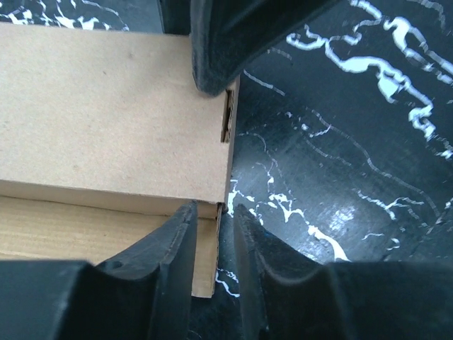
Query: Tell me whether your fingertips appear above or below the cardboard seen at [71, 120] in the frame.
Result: below
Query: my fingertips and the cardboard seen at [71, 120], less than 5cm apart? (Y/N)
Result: N
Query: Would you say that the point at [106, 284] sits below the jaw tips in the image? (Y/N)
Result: Y
